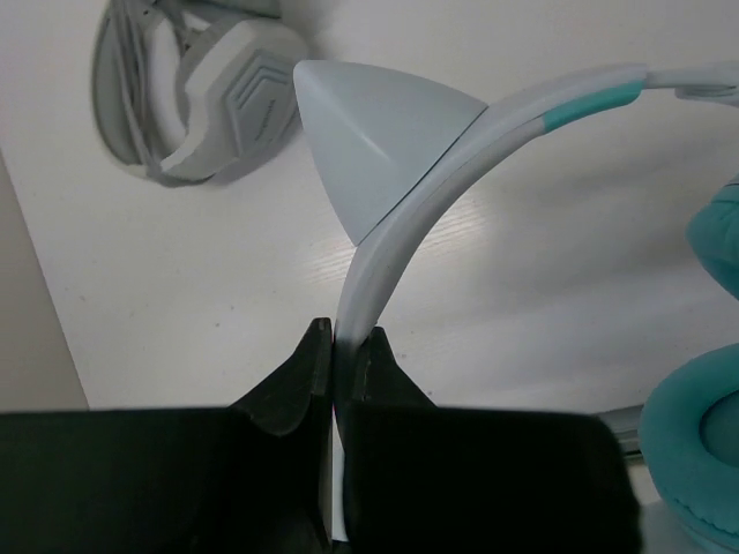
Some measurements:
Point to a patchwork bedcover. Not in frame.
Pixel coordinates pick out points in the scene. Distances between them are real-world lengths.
Give an estimate of the distance between point (x=194, y=54) and point (x=268, y=134). A rough figure will do. 77 millimeters.
Give a pixel on a pale headband, and its distance along the optical axis in millimetres. (x=397, y=226), 114 millimeters
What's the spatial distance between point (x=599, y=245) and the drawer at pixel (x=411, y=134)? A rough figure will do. Not in the image.
